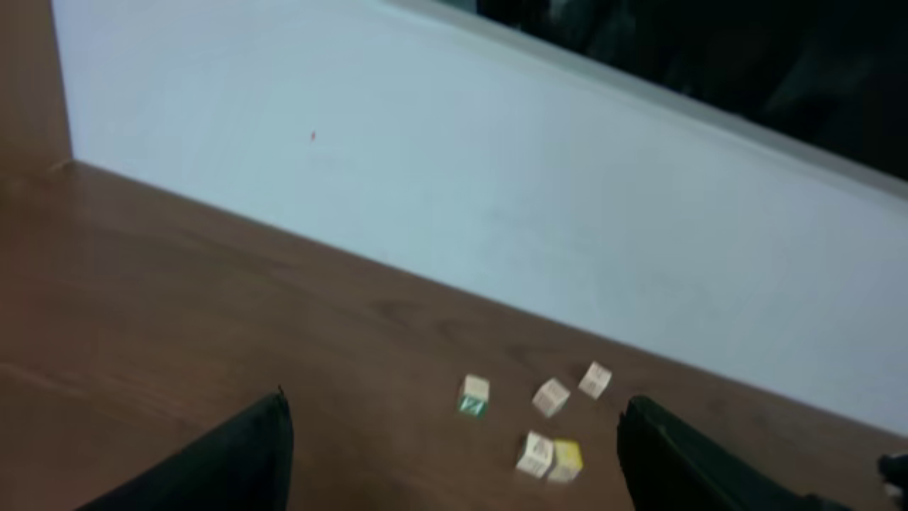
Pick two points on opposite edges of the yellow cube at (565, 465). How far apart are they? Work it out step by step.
Real size ≈ 4.5 cm
Edge pixels: (563, 482), (570, 440)
Size in pixels = √((570 − 563)² + (482 − 440)²) = 43 px
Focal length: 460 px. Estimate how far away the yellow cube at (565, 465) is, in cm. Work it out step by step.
Distance from the camera = focal length × real size ÷ size in pixels = 460 × 4.5 ÷ 43 = 48.1 cm
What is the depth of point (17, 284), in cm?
49.0
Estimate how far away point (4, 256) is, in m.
0.513
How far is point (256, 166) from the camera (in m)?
0.666
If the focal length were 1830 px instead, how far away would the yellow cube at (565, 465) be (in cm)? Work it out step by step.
Distance from the camera = focal length × real size ÷ size in pixels = 1830 × 4.5 ÷ 43 = 191.5 cm
